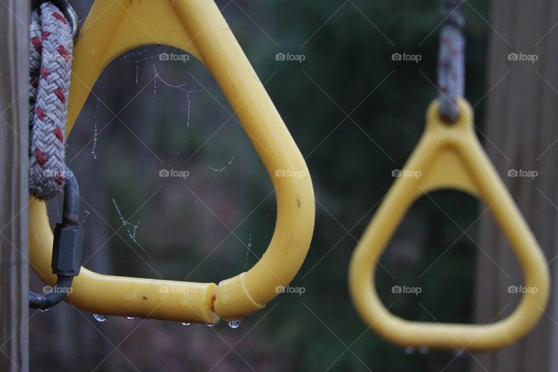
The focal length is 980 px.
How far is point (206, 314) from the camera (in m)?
0.530
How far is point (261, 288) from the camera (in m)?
0.520
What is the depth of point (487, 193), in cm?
64.3
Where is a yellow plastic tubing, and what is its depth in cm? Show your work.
Position in the image: (471, 178)
Edges: (436, 101), (450, 347)
Size in the image = √((450 - 436)² + (347 - 101)²) = 246 px
Real size ≈ 16.5 cm
Depth = focal length × real size / size in the image = 980 × 16.5 / 246 = 65.7 cm
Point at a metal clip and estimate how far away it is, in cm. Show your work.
Position in the image: (64, 249)
Edges: (51, 307), (77, 180)
Size in the image = √((77 - 51)² + (307 - 180)²) = 130 px
Real size ≈ 6.9 cm
Depth = focal length × real size / size in the image = 980 × 6.9 / 130 = 52.0 cm
